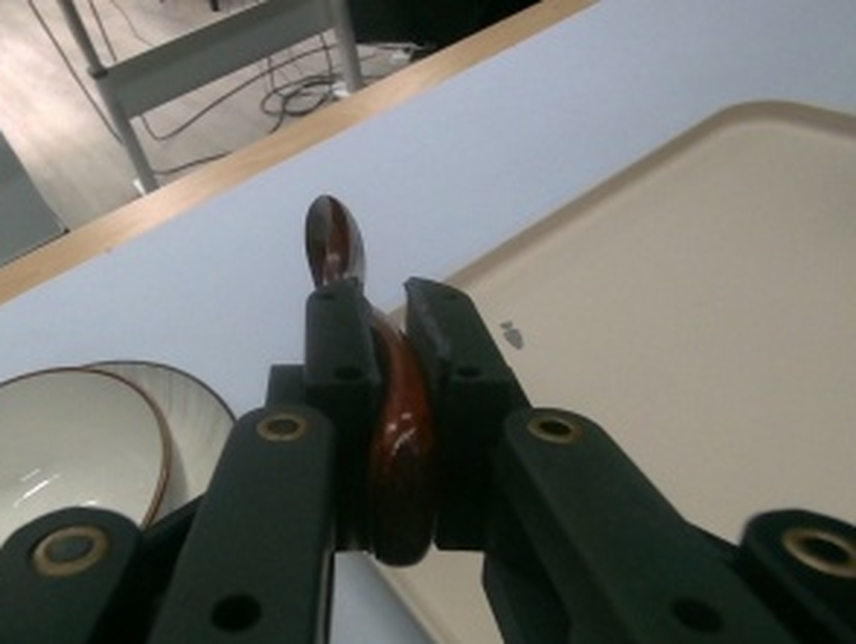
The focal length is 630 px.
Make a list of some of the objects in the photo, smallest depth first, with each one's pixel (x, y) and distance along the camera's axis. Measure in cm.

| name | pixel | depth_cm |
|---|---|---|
| white bowl | [199, 421] | 29.0 |
| white chair | [129, 88] | 167.2 |

